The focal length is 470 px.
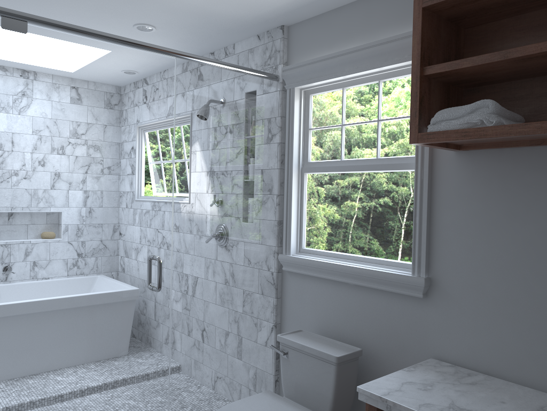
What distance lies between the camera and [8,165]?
19.3 feet

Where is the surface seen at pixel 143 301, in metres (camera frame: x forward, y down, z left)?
(5.75, 1.16, 1.57)

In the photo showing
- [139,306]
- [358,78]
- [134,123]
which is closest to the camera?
[358,78]

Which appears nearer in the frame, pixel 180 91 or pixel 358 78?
pixel 358 78

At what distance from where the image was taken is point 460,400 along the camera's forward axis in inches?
68.0

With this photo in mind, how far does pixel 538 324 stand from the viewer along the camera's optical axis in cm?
185

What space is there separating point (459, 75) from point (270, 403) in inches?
68.4

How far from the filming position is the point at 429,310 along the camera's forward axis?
2204 millimetres

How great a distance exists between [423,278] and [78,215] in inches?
199

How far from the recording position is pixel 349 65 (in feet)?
8.31

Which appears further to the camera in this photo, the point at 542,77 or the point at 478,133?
the point at 542,77

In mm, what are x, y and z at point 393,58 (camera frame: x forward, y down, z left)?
(2327, -720, -589)

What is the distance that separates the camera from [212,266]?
18.2 ft

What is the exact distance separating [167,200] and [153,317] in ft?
4.89

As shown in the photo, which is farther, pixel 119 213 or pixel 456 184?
pixel 119 213

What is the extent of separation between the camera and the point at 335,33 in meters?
2.66

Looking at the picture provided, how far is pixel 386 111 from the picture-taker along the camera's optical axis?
1493 centimetres

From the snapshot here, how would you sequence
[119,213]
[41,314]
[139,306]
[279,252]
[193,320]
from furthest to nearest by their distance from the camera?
[119,213] > [139,306] > [193,320] > [41,314] > [279,252]

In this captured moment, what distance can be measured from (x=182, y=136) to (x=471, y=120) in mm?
5355

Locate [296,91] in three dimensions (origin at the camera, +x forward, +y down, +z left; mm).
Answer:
(2872, -688, -138)

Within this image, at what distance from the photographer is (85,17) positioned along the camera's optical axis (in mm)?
2896

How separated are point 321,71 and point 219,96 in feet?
13.9

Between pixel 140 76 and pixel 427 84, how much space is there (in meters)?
5.99
